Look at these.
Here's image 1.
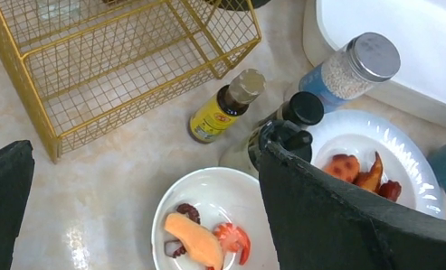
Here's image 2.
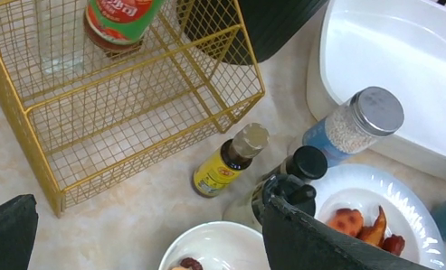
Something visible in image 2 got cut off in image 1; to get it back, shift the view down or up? up
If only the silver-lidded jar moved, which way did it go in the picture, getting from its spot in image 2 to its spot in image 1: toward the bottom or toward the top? toward the top
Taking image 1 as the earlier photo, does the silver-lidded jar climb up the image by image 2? no
